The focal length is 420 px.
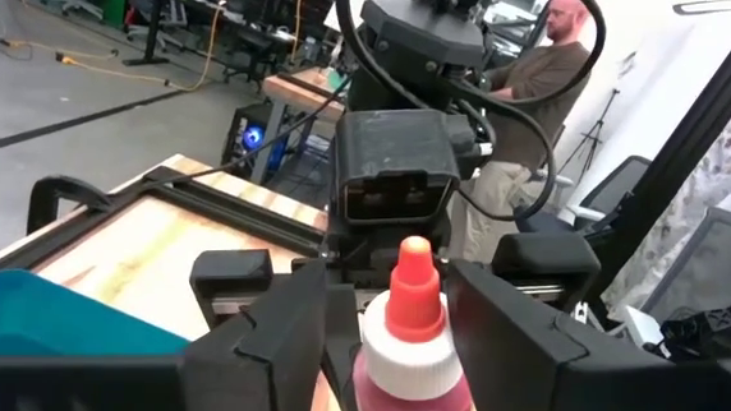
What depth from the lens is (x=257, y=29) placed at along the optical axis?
3.882 meters

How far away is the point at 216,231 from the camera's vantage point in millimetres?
664

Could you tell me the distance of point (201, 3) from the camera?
3.819 m

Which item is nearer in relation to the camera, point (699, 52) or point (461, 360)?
point (461, 360)

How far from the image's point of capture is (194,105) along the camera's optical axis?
3567 mm

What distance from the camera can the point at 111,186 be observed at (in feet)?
6.719

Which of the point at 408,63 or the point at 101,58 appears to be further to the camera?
the point at 101,58

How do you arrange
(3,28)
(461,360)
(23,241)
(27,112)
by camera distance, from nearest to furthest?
1. (461,360)
2. (23,241)
3. (27,112)
4. (3,28)

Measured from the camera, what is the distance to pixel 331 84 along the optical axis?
7.738ft

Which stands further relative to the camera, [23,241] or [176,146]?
[176,146]

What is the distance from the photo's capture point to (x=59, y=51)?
3402 millimetres

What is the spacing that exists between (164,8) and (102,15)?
85.3cm

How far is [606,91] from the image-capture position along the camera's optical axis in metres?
3.599

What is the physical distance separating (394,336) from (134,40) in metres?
5.458

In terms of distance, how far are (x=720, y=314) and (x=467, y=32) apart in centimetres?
76.6

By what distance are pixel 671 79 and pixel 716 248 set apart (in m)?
2.604

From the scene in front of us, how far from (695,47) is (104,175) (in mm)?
4075

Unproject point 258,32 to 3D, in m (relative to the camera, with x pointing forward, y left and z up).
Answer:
(3.883, 1.012, 1.639)

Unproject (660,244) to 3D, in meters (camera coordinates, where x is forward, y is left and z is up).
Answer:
(2.579, -1.808, -0.240)

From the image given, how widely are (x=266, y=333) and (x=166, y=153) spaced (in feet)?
9.281

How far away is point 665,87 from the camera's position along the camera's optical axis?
3248mm

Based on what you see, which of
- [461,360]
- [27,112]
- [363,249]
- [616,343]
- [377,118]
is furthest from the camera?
[27,112]

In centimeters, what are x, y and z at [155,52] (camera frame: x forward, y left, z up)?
(433.3, 224.9, 163.2)
